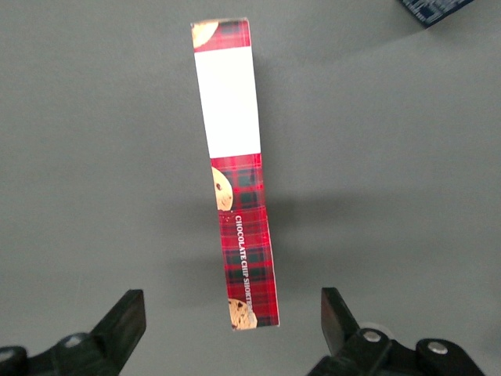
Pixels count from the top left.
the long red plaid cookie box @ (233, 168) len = 225 millimetres
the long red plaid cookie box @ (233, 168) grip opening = 35 millimetres
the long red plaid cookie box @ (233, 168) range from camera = 216 millimetres
